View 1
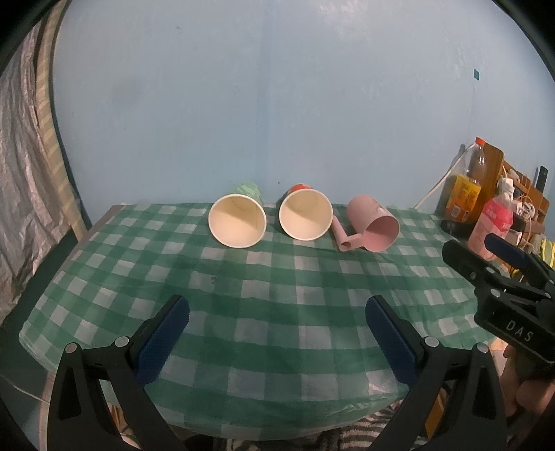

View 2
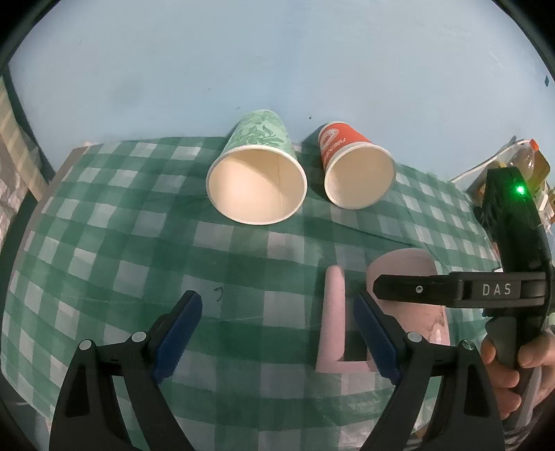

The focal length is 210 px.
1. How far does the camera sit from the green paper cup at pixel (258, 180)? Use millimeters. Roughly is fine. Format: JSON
{"value_mm": 231}
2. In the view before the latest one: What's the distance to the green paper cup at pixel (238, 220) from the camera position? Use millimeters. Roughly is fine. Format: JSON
{"value_mm": 364}
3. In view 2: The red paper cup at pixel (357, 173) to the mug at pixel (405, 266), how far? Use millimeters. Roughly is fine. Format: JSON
{"value_mm": 141}
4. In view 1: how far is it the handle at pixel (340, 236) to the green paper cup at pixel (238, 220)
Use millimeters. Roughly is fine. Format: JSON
{"value_mm": 177}
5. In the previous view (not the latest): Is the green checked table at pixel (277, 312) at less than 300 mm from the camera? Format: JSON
{"value": true}
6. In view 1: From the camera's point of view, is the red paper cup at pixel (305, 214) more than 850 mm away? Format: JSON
{"value": false}
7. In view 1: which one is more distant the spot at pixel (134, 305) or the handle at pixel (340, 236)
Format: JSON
{"value": "handle at pixel (340, 236)"}
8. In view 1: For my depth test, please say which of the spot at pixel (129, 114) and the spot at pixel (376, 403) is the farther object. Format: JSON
{"value": "spot at pixel (129, 114)"}
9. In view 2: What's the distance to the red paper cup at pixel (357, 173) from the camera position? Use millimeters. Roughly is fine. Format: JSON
{"value_mm": 242}
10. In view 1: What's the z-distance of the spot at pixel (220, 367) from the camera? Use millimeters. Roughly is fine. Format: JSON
{"value_mm": 171}
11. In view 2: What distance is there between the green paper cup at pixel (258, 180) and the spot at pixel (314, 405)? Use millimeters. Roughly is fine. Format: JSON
{"value_mm": 227}
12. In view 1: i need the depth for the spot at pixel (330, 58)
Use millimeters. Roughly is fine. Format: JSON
{"value_mm": 288}
